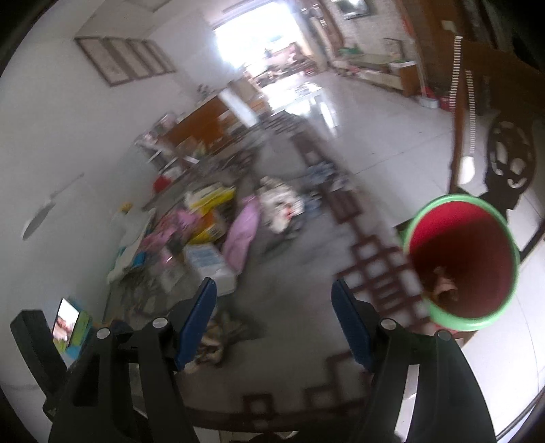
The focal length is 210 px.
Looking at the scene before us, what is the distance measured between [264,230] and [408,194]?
1.129m

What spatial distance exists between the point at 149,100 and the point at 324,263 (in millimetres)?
2008

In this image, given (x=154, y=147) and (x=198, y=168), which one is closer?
(x=198, y=168)

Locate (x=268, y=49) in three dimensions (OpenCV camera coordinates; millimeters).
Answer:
(-100, -4173, 3510)

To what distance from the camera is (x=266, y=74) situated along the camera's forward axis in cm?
386.5

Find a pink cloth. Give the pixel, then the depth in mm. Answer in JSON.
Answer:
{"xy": [242, 234], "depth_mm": 338}

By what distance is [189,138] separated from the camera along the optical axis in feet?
2.590

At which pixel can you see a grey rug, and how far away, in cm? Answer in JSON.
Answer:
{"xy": [272, 361], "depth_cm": 22.2}

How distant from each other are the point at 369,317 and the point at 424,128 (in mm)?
1981

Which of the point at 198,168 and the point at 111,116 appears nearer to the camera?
the point at 198,168

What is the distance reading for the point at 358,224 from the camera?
10.95 inches

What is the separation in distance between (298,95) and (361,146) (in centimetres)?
86.6

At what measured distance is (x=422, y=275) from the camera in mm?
385

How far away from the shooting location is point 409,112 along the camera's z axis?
1.499 m

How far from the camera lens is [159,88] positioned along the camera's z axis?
162.5 cm

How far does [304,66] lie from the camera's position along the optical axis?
3740mm

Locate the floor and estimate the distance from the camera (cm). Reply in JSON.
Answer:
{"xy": [391, 112], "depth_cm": 162.7}

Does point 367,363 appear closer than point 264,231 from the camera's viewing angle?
Yes

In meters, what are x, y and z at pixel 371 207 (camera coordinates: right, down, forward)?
(0.146, -0.034, 0.285)

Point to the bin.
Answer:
(463, 262)

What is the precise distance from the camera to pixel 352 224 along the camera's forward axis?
0.283 metres
